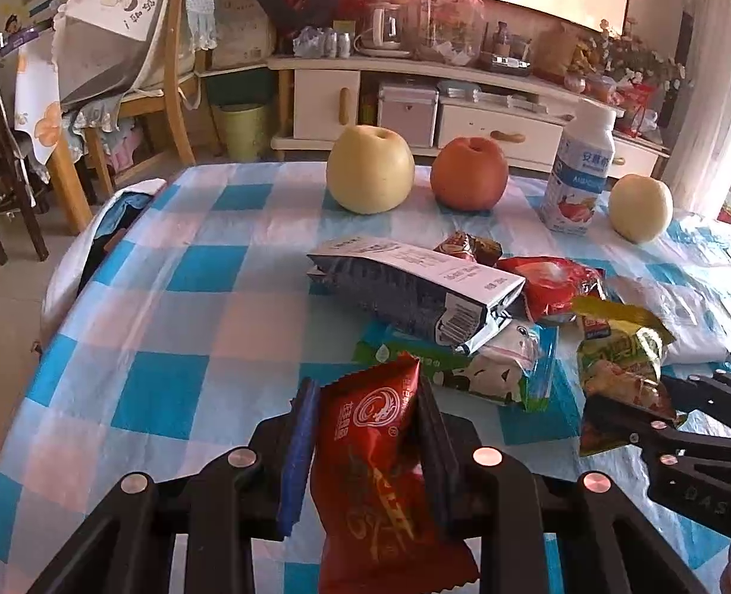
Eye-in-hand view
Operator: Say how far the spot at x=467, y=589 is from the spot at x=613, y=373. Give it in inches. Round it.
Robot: 5 inches
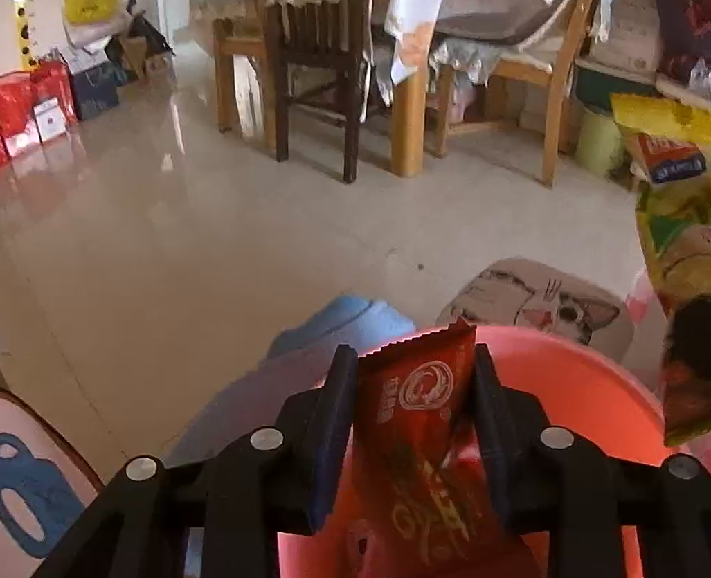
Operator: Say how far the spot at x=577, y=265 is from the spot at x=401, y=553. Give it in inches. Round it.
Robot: 43 inches
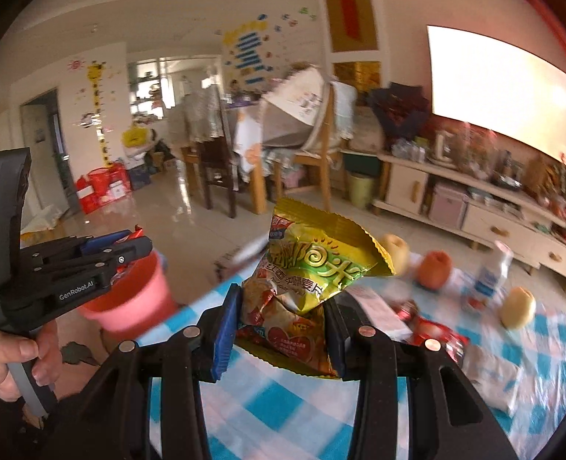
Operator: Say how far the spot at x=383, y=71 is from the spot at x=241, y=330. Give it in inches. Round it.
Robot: 70 inches
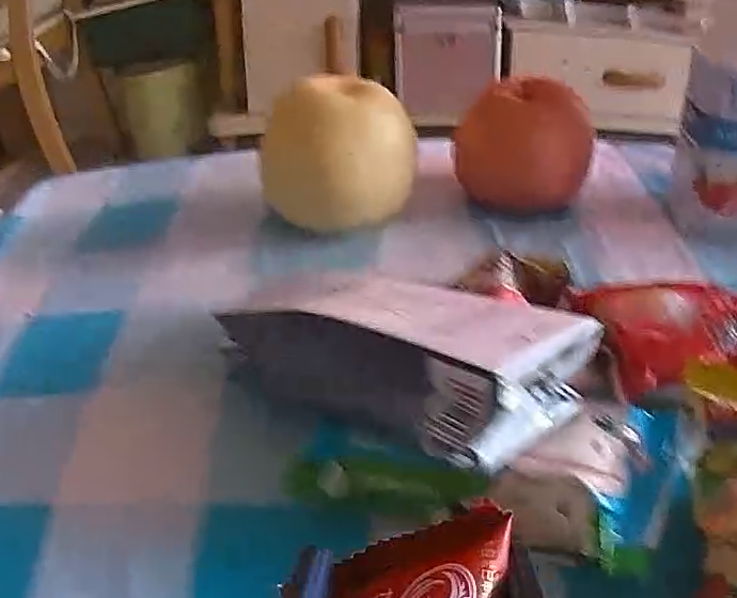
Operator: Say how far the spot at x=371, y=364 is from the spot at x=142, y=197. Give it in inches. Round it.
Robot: 10 inches
